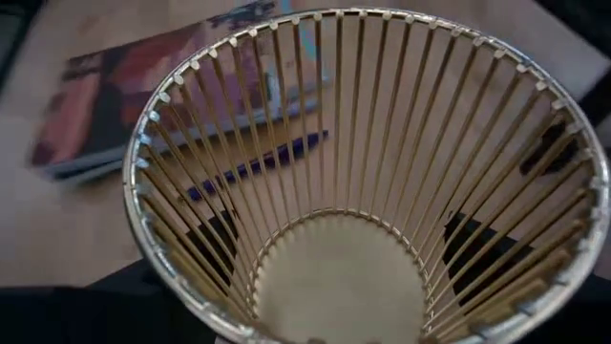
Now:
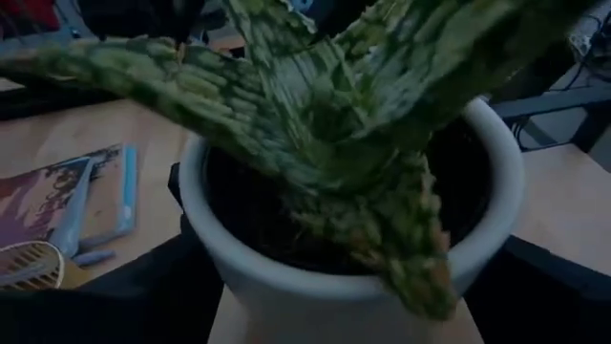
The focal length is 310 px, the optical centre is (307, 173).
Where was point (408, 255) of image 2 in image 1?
out of view
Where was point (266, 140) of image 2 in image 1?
out of view
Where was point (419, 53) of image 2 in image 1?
out of view
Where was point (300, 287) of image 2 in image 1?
out of view
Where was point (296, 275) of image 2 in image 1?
out of view
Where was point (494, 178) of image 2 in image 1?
out of view
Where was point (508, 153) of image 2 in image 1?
out of view
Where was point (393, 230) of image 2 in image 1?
out of view
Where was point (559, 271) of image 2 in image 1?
on the gripper
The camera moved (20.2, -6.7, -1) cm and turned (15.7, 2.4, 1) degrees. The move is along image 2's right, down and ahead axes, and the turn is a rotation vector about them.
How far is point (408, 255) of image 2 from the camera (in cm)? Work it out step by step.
Same point in image 1: out of view, so can't triangulate
Depth by eye ≈ 6.1 cm
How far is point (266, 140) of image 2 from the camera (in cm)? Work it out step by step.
Same point in image 1: out of view, so can't triangulate
Depth by eye ≈ 7.1 cm
